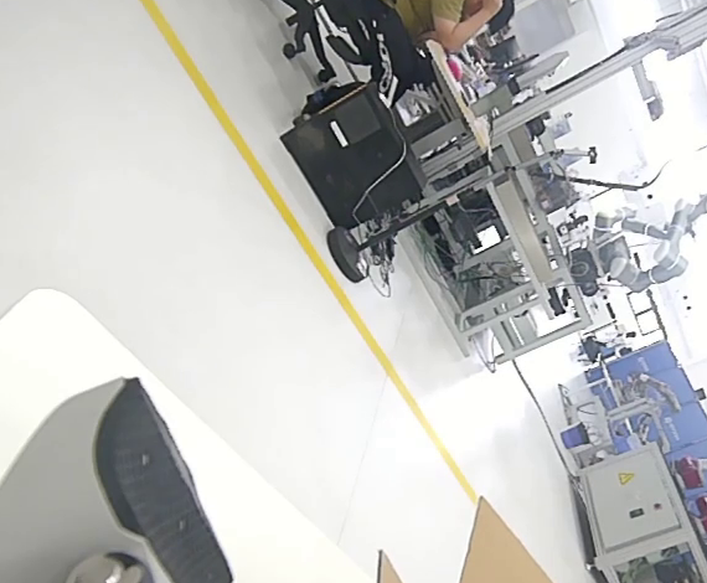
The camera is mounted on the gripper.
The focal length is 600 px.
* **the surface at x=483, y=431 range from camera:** 3.52 meters.
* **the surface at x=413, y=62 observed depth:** 3.17 meters.
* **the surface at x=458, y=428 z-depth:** 3.13 meters.
